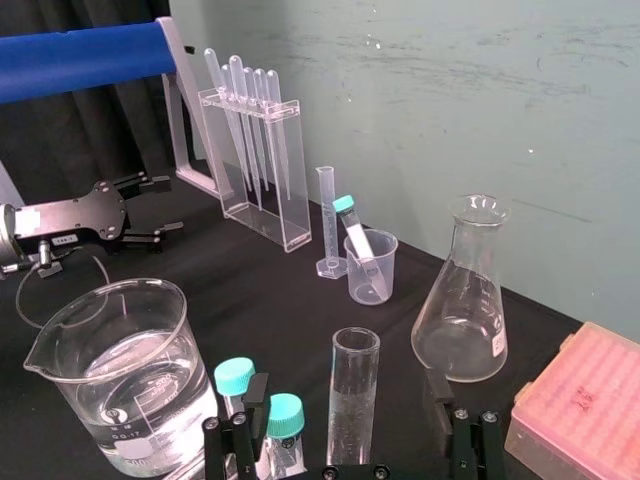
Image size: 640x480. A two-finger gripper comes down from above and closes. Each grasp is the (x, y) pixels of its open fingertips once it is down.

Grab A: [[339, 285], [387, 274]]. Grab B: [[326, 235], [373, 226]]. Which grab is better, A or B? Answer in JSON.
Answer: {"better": "B", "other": "finger_hits_object"}

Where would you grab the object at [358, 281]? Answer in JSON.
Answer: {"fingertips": [[329, 222], [401, 241]]}

